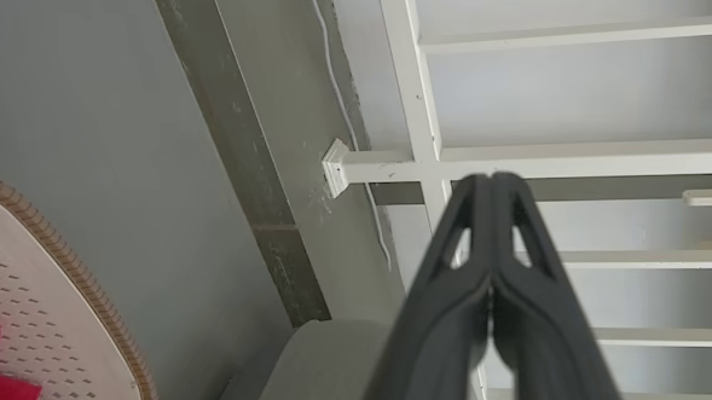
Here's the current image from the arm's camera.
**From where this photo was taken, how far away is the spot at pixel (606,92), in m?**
Approximately 0.976 m

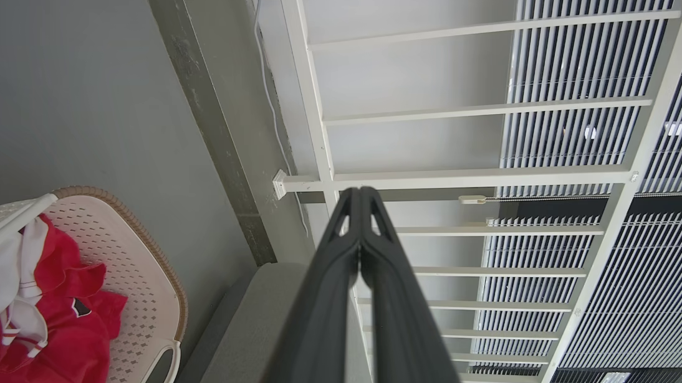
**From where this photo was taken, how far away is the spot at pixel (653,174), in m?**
Approximately 0.825 m

